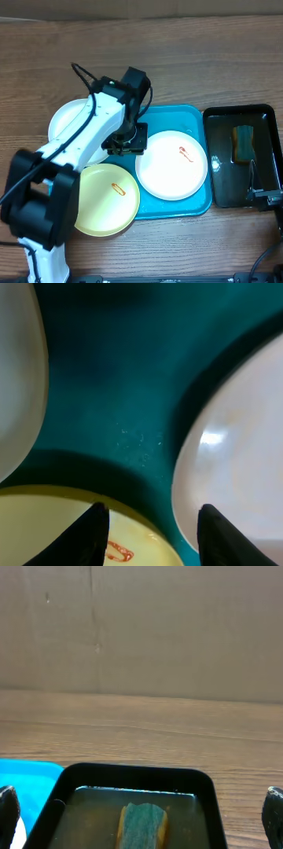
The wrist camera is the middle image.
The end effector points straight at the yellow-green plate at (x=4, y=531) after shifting 9cm left and 6cm down.
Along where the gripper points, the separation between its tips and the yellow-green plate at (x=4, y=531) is 4cm.
